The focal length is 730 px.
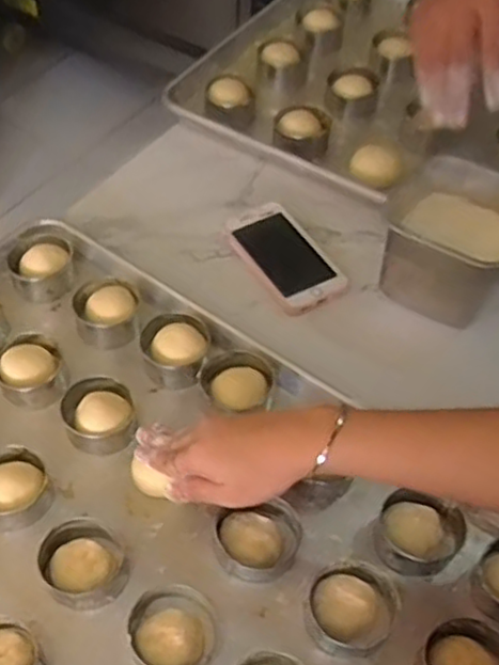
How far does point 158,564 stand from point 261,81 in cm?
61.1

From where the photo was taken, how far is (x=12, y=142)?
2.284m

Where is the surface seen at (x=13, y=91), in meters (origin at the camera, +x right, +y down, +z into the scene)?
(-0.701, -0.695, 2.234)

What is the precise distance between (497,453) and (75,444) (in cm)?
33.2

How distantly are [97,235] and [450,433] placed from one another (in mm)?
453

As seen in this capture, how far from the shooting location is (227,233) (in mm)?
753

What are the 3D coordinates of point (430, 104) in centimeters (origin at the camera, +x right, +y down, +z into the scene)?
(15.0, -18.7, 68.2)

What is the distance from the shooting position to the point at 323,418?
47.4cm

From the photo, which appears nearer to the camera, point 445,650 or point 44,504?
point 445,650

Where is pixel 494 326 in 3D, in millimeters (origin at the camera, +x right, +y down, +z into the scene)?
(220, -1, 698)

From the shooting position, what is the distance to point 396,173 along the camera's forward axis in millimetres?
804

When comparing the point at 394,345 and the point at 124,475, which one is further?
the point at 394,345

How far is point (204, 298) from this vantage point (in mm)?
713

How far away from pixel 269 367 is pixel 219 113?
1.161 ft

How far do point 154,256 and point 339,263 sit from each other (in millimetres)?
182

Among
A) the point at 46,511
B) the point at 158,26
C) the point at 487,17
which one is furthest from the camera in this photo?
the point at 158,26

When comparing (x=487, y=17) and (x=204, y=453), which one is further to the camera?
(x=487, y=17)

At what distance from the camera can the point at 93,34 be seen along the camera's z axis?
2189 mm

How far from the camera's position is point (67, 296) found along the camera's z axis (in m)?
0.709

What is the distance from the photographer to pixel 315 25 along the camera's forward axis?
3.210 feet

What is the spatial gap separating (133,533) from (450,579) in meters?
0.242

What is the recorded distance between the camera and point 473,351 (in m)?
0.675

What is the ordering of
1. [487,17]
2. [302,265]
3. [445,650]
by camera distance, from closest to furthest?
[445,650]
[487,17]
[302,265]
